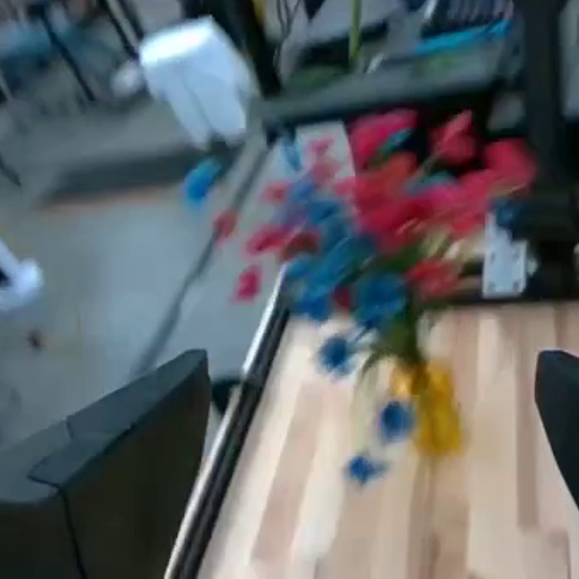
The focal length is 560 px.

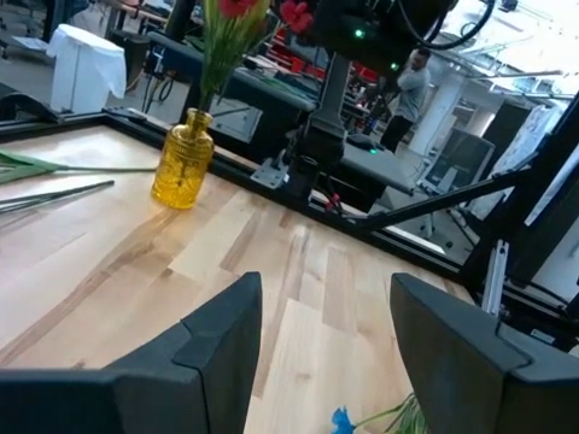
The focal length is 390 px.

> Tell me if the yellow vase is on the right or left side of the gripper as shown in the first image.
right
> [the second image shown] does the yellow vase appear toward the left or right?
left
